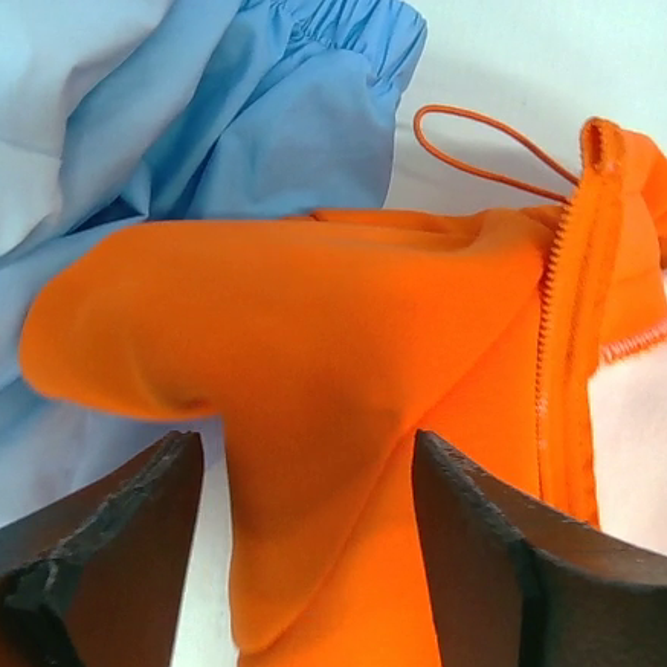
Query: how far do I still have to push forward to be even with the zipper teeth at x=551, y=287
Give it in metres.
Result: 0.046 metres
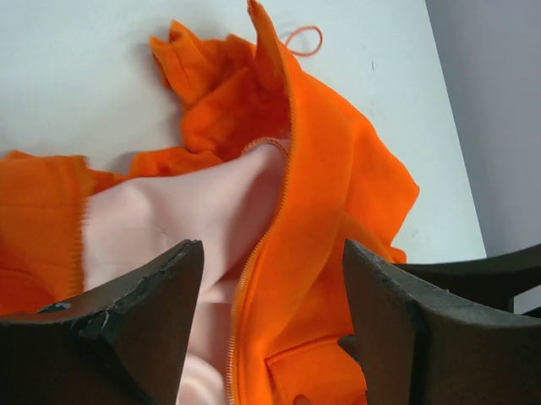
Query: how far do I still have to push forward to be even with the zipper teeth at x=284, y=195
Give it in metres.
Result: 0.065 metres
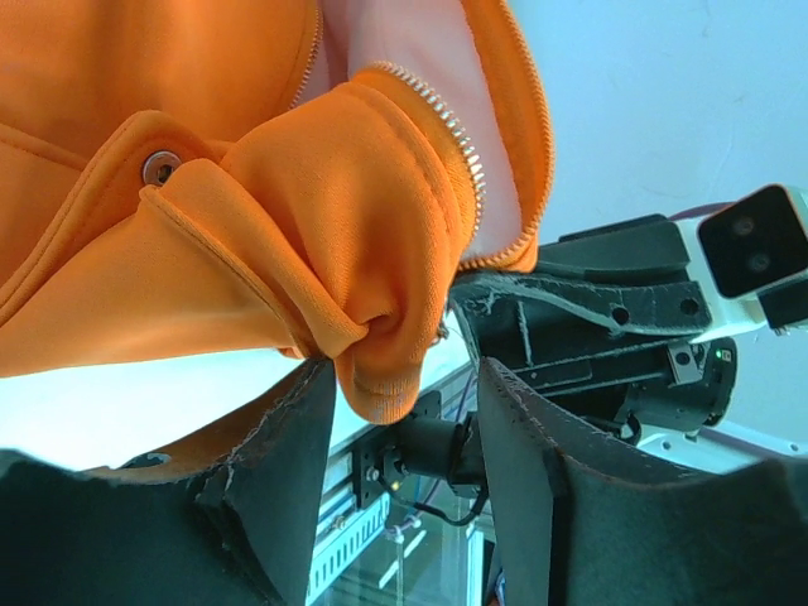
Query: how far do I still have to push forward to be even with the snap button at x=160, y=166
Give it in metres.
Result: 0.060 metres
